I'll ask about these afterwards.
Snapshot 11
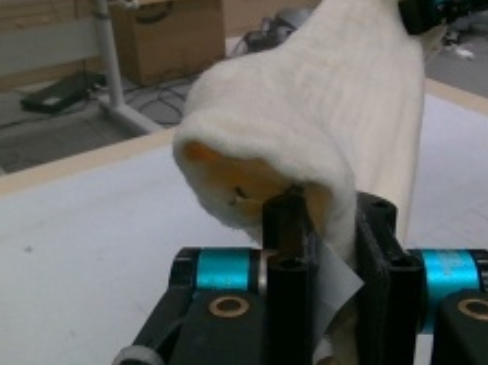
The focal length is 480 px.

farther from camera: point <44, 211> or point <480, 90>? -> point <480, 90>
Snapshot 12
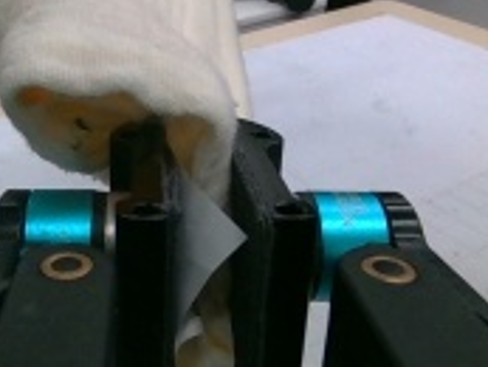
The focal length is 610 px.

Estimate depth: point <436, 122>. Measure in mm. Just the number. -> 529
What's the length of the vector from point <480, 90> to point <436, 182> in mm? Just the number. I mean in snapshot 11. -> 2371
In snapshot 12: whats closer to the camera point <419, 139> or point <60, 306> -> point <60, 306>
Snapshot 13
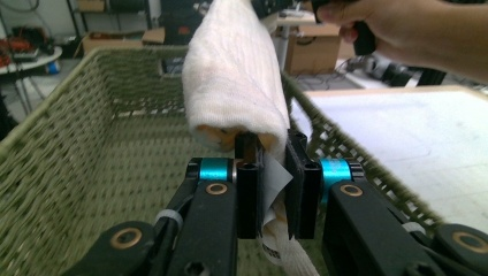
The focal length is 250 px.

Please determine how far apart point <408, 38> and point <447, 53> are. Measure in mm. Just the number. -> 36
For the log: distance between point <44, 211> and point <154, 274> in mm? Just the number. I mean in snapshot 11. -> 134
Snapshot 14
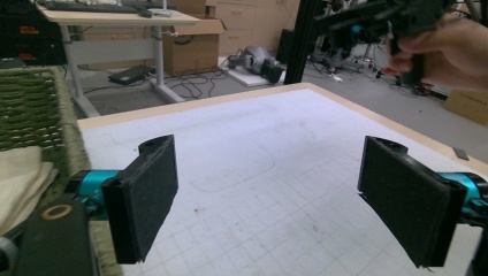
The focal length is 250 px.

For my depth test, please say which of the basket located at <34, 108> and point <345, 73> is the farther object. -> point <345, 73>
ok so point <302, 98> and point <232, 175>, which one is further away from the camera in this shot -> point <302, 98>
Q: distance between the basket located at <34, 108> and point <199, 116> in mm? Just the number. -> 258
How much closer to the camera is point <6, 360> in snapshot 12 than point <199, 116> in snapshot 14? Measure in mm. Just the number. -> 448
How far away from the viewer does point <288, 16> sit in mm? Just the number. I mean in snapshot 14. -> 3359
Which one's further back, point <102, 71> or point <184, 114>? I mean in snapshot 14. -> point <102, 71>
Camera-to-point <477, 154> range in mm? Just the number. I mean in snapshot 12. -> 494
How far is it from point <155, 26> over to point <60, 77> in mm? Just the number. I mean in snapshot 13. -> 1065
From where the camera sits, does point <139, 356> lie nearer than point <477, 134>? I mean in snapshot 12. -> yes
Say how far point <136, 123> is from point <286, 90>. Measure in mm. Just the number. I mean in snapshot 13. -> 249
